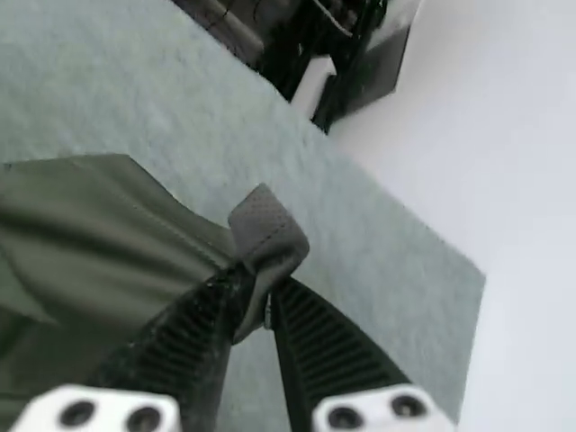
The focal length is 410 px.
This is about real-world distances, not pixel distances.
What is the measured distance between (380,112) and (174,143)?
632mm

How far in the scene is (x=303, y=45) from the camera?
103.6 cm

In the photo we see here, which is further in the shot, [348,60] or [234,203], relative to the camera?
[348,60]

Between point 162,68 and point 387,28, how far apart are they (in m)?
0.80

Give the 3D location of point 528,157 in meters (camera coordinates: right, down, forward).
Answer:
(0.346, -0.074, 0.579)

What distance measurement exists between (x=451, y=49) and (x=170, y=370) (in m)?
0.87

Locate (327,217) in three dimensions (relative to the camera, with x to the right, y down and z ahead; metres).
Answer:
(0.046, 0.007, 0.431)

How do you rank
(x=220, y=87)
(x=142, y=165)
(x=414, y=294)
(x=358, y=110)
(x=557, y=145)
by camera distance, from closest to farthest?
(x=142, y=165) < (x=220, y=87) < (x=414, y=294) < (x=557, y=145) < (x=358, y=110)

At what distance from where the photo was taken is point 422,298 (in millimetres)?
488

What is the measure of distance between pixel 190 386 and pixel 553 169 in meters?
0.60

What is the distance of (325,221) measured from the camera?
1.407 feet

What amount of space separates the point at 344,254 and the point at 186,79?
0.766 ft

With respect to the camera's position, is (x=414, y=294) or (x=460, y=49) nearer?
(x=414, y=294)

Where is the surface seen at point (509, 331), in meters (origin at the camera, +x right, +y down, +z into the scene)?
(0.271, 0.145, 0.491)

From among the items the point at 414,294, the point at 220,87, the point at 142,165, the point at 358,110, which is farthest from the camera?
the point at 358,110

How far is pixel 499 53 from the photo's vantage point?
2.317 feet

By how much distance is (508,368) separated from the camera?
0.47 m

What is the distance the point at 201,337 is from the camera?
0.320 feet

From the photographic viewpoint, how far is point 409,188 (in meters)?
0.72

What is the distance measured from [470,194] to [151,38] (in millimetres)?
493

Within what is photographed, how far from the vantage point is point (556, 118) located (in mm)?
573

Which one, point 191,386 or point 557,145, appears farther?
point 557,145

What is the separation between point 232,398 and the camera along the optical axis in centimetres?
34.3
